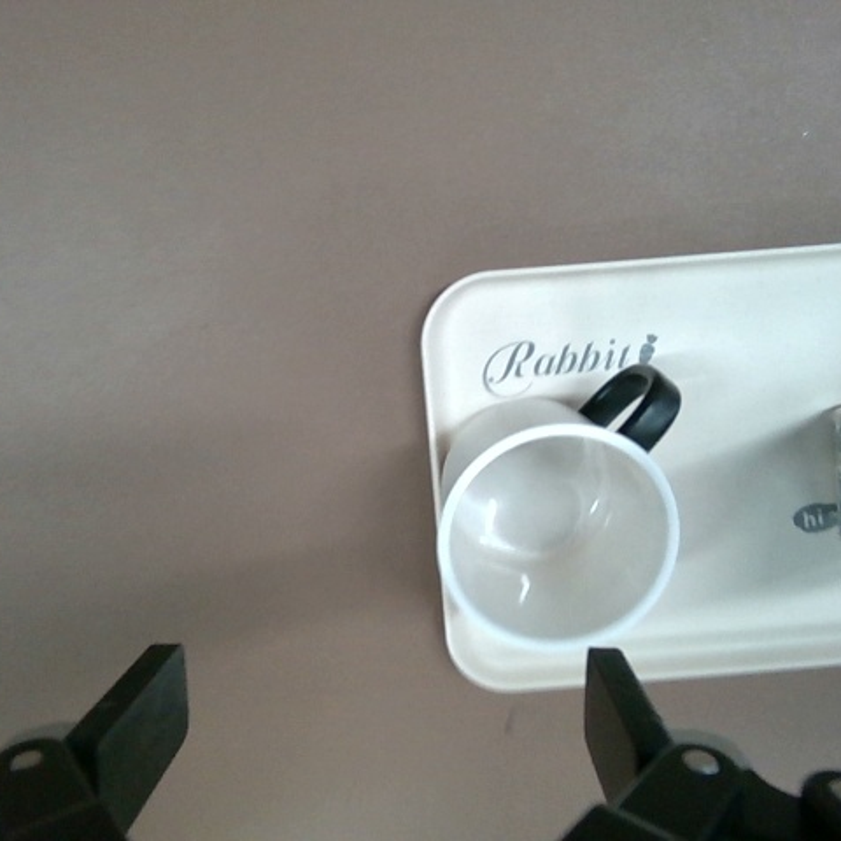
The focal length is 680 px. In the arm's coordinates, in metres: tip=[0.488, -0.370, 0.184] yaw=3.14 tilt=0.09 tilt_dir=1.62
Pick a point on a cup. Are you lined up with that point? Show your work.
Cup: pixel (559, 517)
Where the gripper would land: (406, 483)
Gap right in the picture ~ 0.078 m
Gap up in the picture ~ -0.018 m
Picture right, in the arm's axes = (cos(yaw), sin(yaw)) = (cos(3.14), sin(3.14)) = (-1.000, 0.002)
Picture up, in the arm's axes = (-sin(yaw), cos(yaw)) = (-0.002, -1.000)
Move = gap right * picture right + gap up * picture up = 0.078 * (-1.000, 0.002) + (-0.018) * (-0.002, -1.000) = (-0.078, 0.018) m
Goal = tip + move = (0.488, -0.370) + (-0.078, 0.018) = (0.410, -0.352) m
Length of the move = sqrt((-0.078)**2 + 0.018**2) = 0.080 m
Lined up (within 0.02 m)? 0.080 >= 0.02, so no
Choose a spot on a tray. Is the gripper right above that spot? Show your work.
Tray: pixel (785, 333)
Where the gripper would land: (406, 483)
Gap right in the picture ~ 0.188 m
Gap up in the picture ~ 0.073 m
Picture right, in the arm's axes = (cos(yaw), sin(yaw)) = (cos(3.14), sin(3.14)) = (-1.000, 0.002)
Picture up, in the arm's axes = (-sin(yaw), cos(yaw)) = (-0.002, -1.000)
Move = gap right * picture right + gap up * picture up = 0.188 * (-1.000, 0.002) + 0.073 * (-0.002, -1.000) = (-0.188, -0.073) m
Goal = tip + move = (0.488, -0.370) + (-0.188, -0.073) = (0.300, -0.443) m
Length of the move = sqrt((-0.188)**2 + (-0.073)**2) = 0.202 m
Lined up (within 0.02 m)? 0.202 >= 0.02, so no
